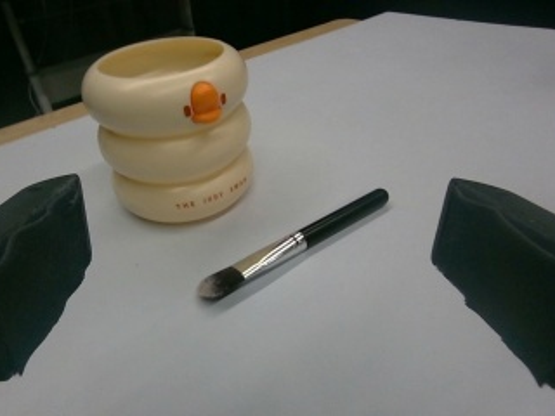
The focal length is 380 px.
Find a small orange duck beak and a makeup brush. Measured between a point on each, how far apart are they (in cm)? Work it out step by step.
Small orange duck beak: at (205, 110), depth ~ 20.5 cm
Makeup brush: at (273, 255), depth ~ 21.7 cm
Difference in the image plane ~ 8.9 cm
Depth difference = 21.7 - 20.5 = 1.2 cm
Distance = sqrt(difference in the image plane**2 + depth difference**2) = sqrt(8.9**2 + 1.2**2) = 9.0 cm
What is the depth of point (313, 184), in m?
0.28
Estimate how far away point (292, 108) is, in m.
0.40
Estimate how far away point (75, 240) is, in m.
0.08
